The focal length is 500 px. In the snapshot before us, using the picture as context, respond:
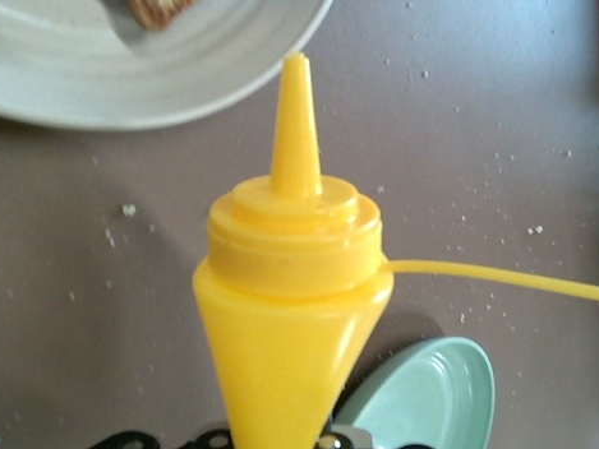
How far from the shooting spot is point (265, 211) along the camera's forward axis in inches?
4.08

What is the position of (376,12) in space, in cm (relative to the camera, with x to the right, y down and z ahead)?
(3.9, -10.7, 24.6)

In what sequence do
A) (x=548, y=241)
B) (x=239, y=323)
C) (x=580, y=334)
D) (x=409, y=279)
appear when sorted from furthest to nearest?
(x=580, y=334) → (x=548, y=241) → (x=409, y=279) → (x=239, y=323)

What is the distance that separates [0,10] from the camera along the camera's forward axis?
0.468ft

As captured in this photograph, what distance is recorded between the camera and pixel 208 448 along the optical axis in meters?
0.116

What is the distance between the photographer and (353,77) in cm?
24.5

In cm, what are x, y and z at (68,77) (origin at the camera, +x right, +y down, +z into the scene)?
(-6.8, -4.4, 15.1)

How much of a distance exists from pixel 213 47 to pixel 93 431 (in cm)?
15.5

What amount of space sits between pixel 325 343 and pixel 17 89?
108mm

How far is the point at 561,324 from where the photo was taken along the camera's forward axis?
52.1 cm

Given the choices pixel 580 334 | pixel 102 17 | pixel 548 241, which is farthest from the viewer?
pixel 580 334

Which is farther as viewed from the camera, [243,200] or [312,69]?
[312,69]

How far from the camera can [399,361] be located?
0.286 metres

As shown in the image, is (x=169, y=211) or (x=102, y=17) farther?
(x=169, y=211)

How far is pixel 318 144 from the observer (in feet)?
0.789

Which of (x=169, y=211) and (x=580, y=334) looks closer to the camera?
(x=169, y=211)

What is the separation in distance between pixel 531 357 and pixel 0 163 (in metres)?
0.487

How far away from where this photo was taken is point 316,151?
0.108 metres

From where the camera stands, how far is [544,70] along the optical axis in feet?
1.219

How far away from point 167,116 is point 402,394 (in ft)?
0.810

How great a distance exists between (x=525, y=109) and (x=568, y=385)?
1.317ft

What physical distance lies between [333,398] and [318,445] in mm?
13

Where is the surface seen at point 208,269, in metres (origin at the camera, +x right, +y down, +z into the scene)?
(-0.020, 0.010, 0.111)
